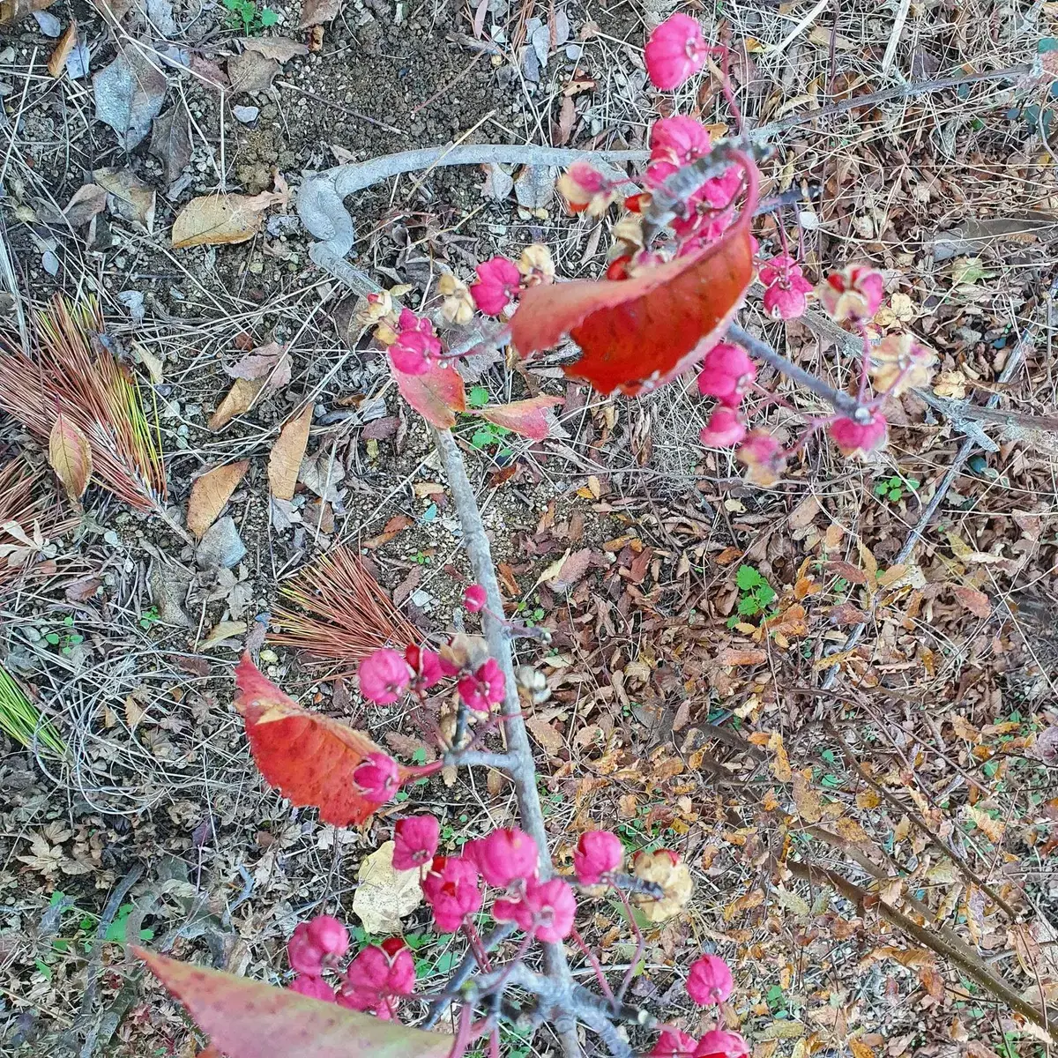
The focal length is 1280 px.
Q1. Does the dead stick located at (942, 491) fall at a range of less than 160 centimeters from the camera?
A1. yes

Q2. What's the range from the camera to the brown stem located at (924, 938) in cm?
A2. ~103.1 centimeters

Q3. Depth estimate for point (1024, 565), please. Measure in cm.
A3. ~122.8 centimeters

Q4. The bare twig located at (921, 825) is how far from the camera in cm?
A4. ~107.7 centimeters

Q5. From where this photo was taken, how far away is the yellow dried leaf located at (221, 219) in cm?
A5. ~109.6 centimeters

Q6. Please report the distance between the lens and point (1031, 367). Measure in cm.
A6. ~122.2 centimeters

